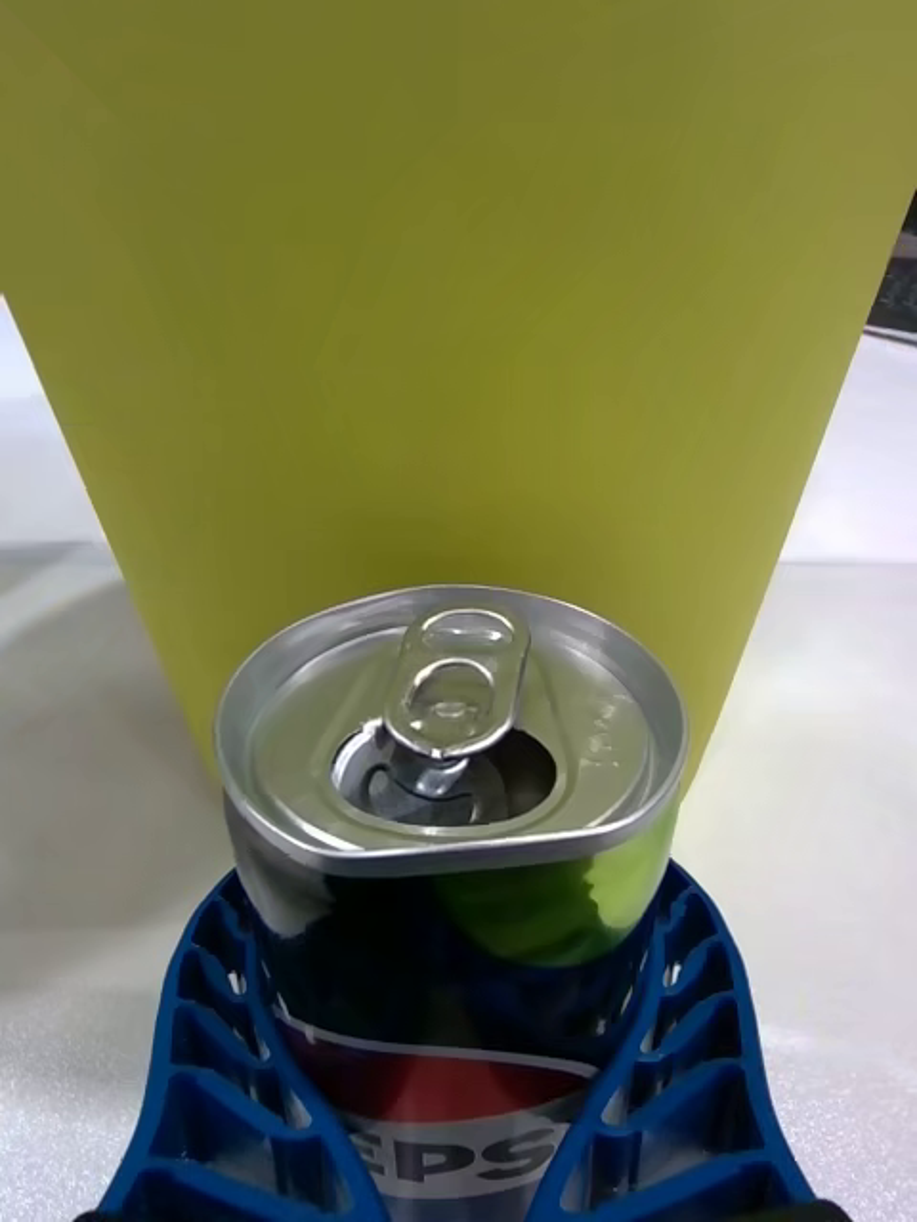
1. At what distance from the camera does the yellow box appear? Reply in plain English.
Around 3.9 inches.
